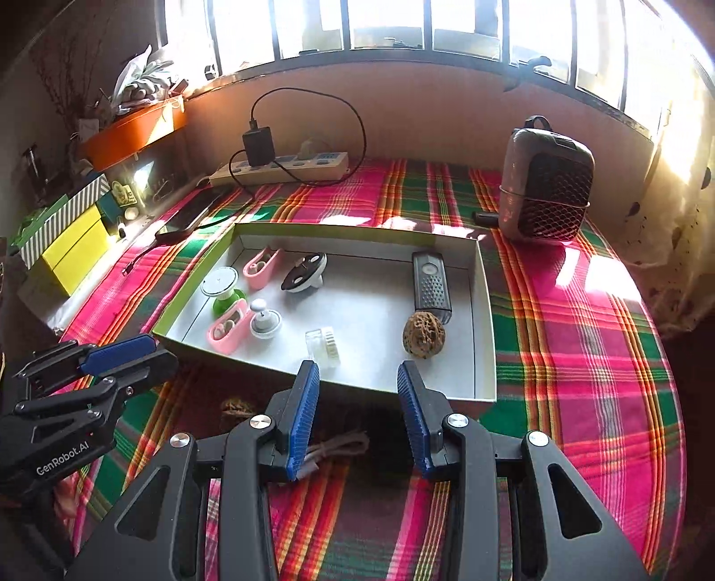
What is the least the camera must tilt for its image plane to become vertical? About 46°
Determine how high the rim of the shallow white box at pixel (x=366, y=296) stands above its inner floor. About 3 cm
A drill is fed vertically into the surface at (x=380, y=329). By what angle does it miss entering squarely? About 0°
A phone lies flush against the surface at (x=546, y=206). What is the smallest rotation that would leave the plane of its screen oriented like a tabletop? About 88°
